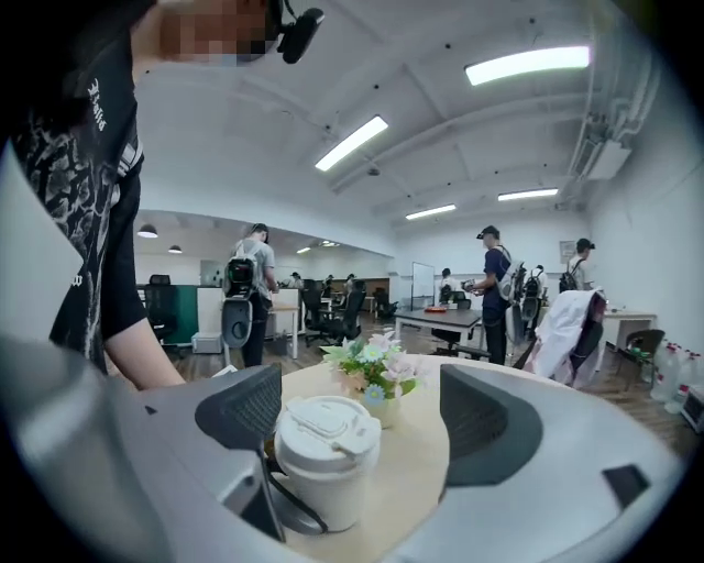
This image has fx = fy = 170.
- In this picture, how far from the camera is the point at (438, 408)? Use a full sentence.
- The estimated depth of the point at (438, 408) from the camera is 35.2 cm.
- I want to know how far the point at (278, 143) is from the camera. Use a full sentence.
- The estimated depth of the point at (278, 143) from the camera is 234.4 cm.
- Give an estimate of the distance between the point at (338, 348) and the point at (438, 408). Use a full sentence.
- The point at (338, 348) and the point at (438, 408) sit about 31.7 cm from each other.
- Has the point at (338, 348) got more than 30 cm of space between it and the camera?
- Yes
